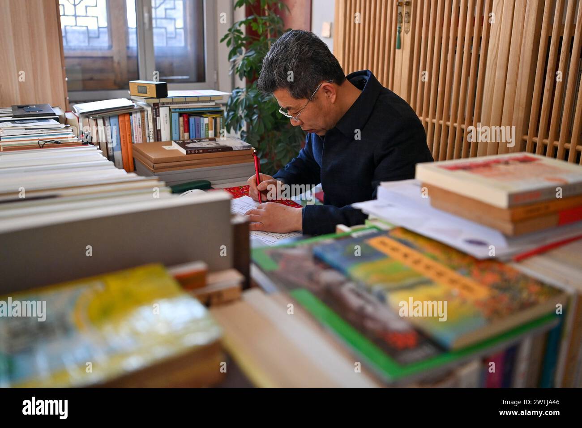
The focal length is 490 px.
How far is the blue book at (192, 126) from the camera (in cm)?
253.1
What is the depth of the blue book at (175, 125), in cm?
249.8
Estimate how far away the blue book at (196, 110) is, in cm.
251.2
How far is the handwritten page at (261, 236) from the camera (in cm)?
174.3
